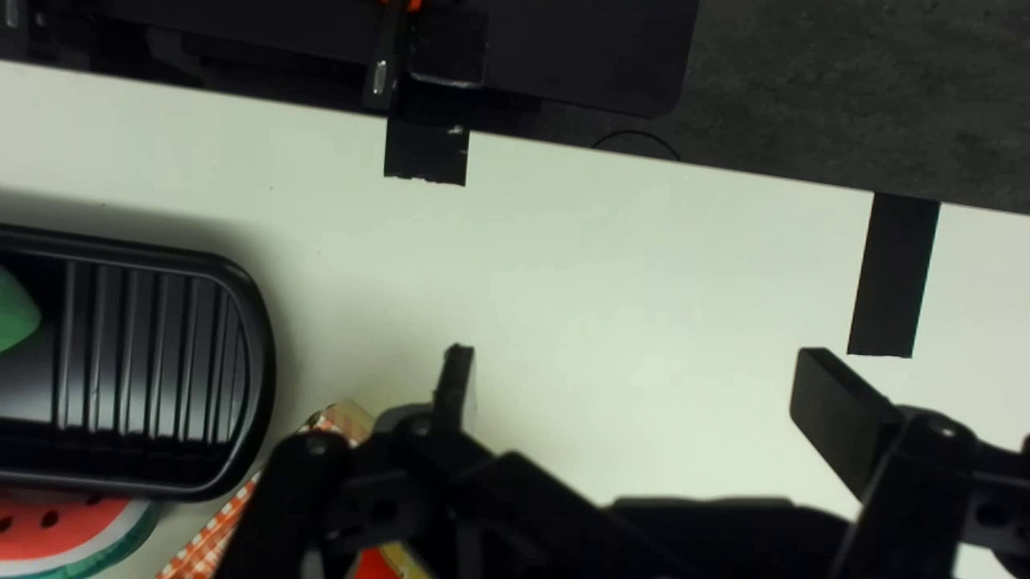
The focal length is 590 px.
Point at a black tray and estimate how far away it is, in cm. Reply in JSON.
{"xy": [164, 353], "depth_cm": 36.0}
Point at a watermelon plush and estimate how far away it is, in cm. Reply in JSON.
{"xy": [64, 527], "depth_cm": 33.6}
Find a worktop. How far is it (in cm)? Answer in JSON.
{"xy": [611, 265], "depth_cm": 38.4}
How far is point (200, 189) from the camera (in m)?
0.35
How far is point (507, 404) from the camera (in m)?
0.39
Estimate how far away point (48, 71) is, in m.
0.33
